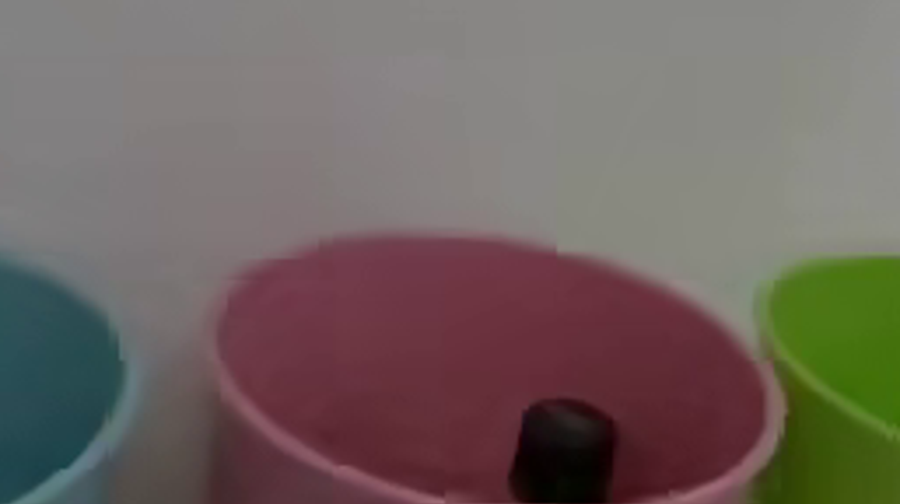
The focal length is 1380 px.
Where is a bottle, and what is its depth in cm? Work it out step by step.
Location: (555, 449)
Edges: (515, 448), (613, 456)
Apparent span = sqrt((613 - 515)^2 + (456 - 448)^2) = 98 px
Real span ≈ 3.1 cm
Distance from the camera = focal length * real span / apparent span = 1380 * 3.1 / 98 = 43.7 cm
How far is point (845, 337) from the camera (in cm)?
49.7
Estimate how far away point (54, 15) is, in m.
0.437
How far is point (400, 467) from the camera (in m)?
0.462
